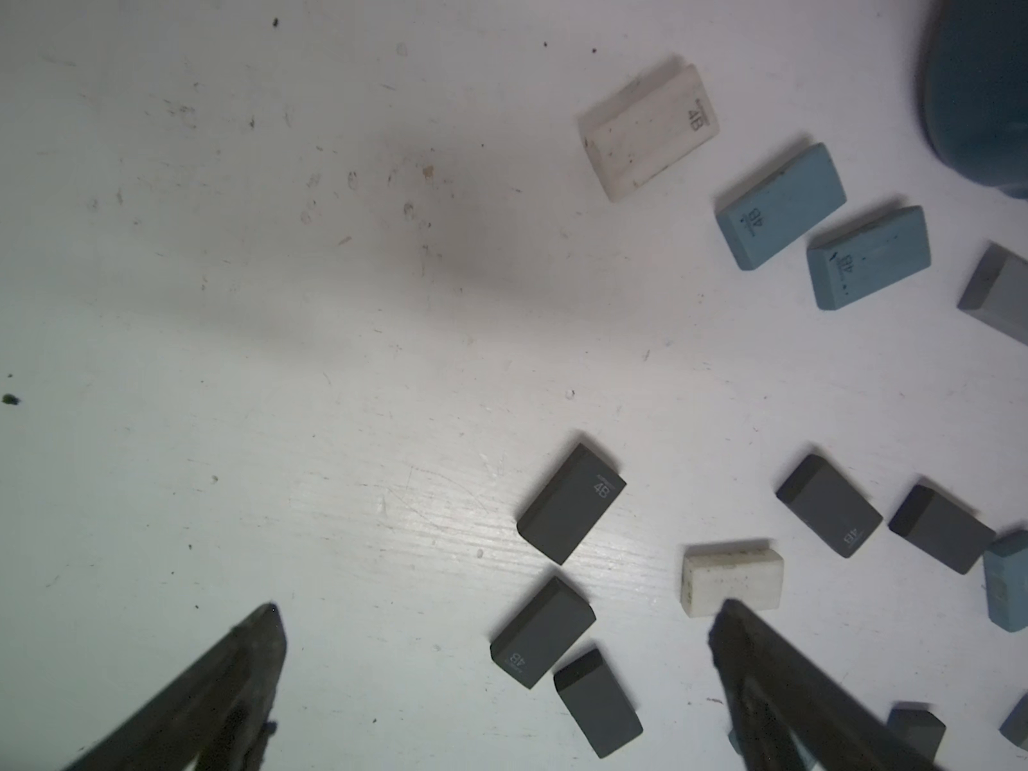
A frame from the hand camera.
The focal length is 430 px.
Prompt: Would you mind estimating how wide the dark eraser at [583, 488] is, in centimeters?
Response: 2.6

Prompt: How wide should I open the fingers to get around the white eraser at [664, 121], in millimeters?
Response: 32

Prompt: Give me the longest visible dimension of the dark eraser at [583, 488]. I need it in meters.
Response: 0.044

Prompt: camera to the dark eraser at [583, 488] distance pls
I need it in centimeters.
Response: 18.0

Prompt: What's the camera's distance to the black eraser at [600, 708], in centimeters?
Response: 20.2

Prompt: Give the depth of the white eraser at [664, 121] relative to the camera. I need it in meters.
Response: 0.157

